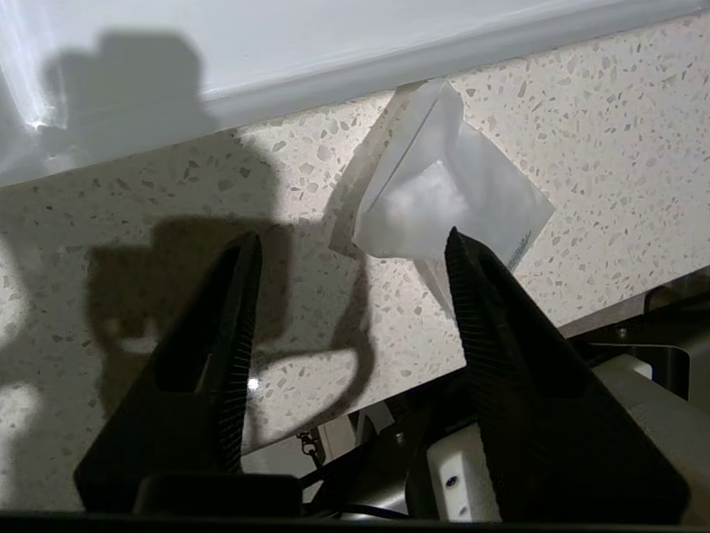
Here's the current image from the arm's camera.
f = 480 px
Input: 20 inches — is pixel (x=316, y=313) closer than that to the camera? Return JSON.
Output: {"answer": true}
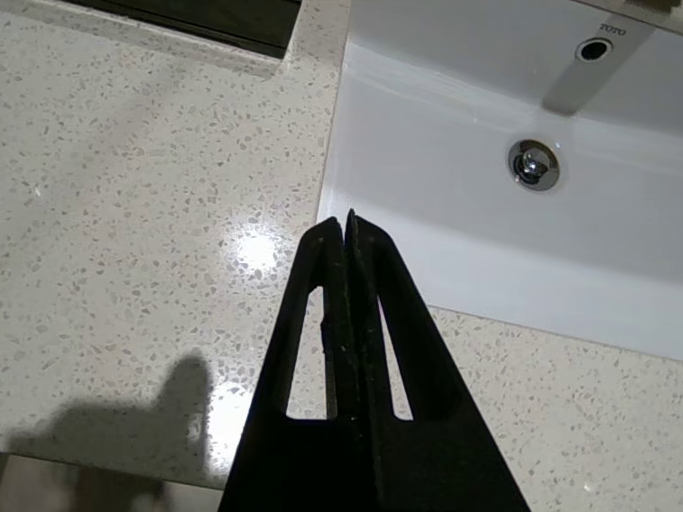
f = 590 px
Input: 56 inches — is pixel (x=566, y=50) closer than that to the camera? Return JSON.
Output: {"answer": true}
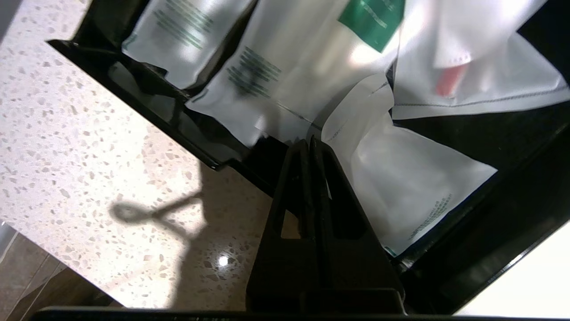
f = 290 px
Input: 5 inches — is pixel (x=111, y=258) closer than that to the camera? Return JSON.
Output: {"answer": false}
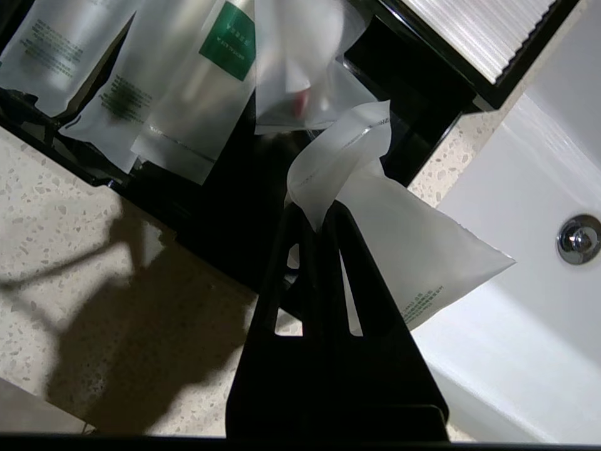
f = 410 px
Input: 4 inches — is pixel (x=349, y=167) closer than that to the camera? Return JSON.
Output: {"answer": false}
